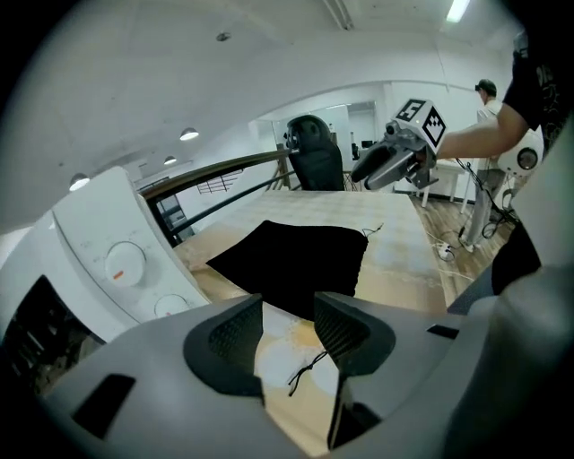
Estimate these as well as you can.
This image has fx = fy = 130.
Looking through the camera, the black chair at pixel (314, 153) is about 0.63 metres away.
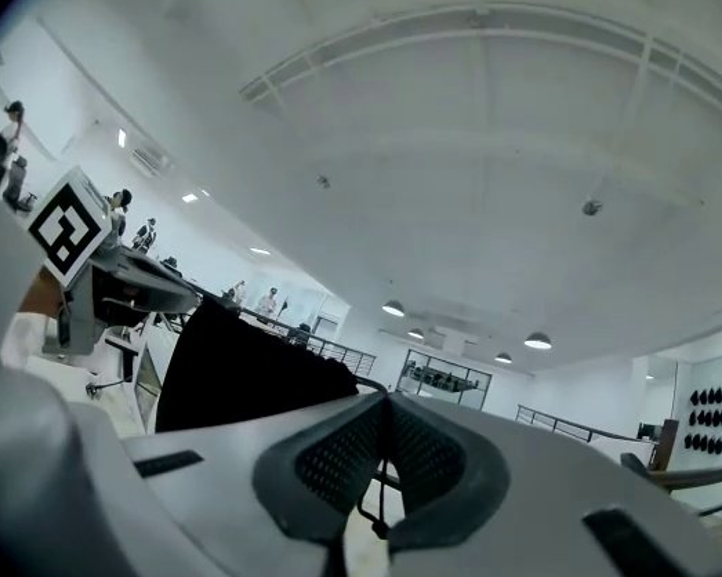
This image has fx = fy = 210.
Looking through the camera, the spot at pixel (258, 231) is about 3.08 metres away.
